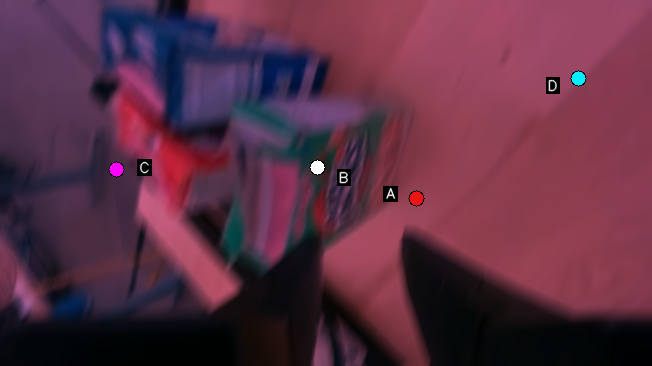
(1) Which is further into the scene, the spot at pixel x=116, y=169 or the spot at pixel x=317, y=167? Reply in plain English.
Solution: Of the two, the spot at pixel x=116, y=169 and the spot at pixel x=317, y=167, the farther is the spot at pixel x=116, y=169.
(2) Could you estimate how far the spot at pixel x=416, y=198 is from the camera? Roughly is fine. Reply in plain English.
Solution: Along the camera's viewing axis, the spot at pixel x=416, y=198 is 24 cm out.
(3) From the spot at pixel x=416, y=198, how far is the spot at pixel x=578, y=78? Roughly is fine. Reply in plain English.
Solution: Taking depth into account, the spot at pixel x=416, y=198 and the spot at pixel x=578, y=78 are 11 cm apart.
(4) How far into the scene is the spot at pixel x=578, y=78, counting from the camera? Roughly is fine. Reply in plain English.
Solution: The z-distance from the camera to the spot at pixel x=578, y=78 is 16 cm.
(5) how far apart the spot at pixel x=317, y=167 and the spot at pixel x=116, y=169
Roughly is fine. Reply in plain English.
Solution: The direct distance between the spot at pixel x=317, y=167 and the spot at pixel x=116, y=169 works out to 284 cm.
